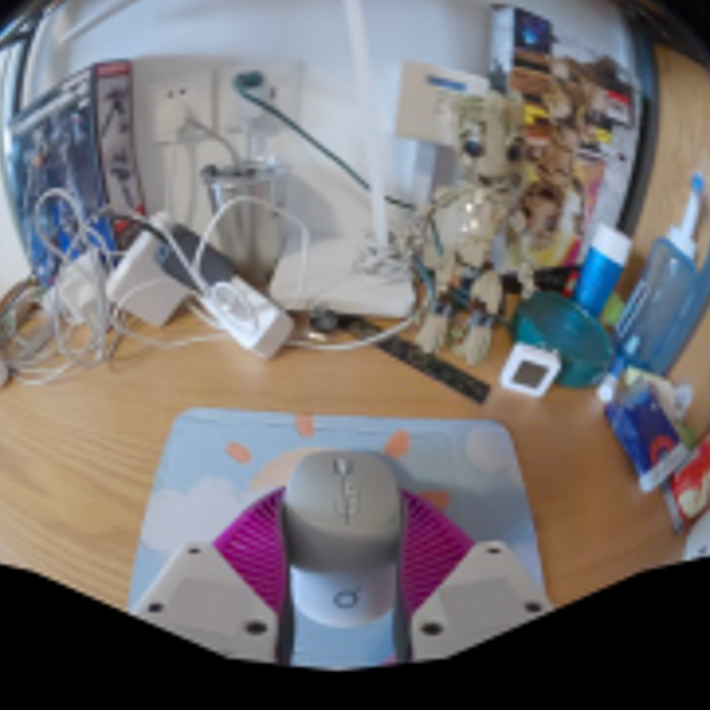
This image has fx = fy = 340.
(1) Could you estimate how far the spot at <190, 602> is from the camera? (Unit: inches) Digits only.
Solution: 2.5
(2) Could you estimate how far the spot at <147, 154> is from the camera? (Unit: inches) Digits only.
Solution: 12.2
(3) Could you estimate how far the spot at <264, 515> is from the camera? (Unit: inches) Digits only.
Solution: 4.7
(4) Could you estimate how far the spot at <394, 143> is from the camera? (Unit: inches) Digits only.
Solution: 12.9
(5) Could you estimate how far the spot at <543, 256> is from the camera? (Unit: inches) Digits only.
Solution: 13.7
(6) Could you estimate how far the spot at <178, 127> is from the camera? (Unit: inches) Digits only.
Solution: 11.4
